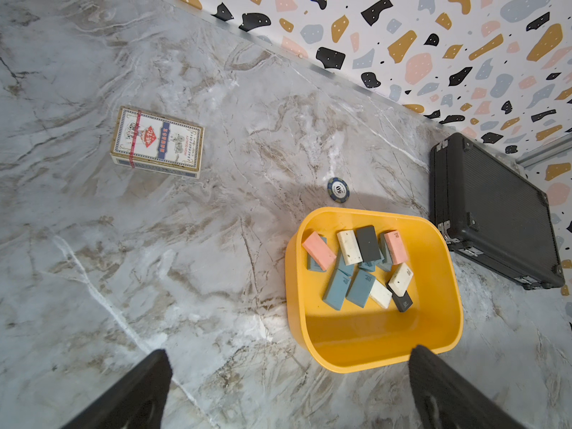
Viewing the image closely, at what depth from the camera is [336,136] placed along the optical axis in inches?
16.39

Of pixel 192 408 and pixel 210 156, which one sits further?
pixel 210 156

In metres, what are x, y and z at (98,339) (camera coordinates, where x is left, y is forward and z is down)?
(0.171, 0.219, 0.107)

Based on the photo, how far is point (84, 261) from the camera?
0.233 metres

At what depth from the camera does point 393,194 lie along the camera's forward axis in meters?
0.429

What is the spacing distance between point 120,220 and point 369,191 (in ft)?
1.157

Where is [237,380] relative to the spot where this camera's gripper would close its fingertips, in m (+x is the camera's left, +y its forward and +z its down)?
(0.053, 0.157, 0.111)

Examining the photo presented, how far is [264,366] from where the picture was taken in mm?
264

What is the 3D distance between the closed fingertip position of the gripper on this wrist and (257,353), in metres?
0.198

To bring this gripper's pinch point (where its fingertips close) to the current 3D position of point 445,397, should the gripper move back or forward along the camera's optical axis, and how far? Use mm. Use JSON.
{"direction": "back", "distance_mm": 24}

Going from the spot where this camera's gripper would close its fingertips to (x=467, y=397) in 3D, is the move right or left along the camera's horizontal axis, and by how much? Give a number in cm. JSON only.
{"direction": "right", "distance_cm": 4.8}

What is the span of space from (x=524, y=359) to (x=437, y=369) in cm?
58.1

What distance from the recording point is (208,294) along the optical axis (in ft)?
0.869

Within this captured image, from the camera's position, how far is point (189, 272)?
0.265 m

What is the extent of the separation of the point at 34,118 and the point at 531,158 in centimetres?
105.2

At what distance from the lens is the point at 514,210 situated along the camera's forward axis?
0.458m

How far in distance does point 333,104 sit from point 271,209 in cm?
23.7

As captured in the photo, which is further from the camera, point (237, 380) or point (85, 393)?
point (237, 380)

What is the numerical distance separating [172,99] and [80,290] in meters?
0.230

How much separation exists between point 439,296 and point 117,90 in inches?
19.38

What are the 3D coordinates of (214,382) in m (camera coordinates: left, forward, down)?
(0.073, 0.242, 0.161)

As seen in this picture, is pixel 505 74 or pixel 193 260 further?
pixel 505 74

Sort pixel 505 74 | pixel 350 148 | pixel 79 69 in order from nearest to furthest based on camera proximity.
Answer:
1. pixel 79 69
2. pixel 350 148
3. pixel 505 74

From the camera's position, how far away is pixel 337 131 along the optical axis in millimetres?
421

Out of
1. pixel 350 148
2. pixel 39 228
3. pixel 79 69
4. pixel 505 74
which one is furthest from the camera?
pixel 505 74

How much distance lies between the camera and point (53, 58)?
280mm

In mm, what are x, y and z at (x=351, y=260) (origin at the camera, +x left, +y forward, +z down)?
(-90, 323, 59)
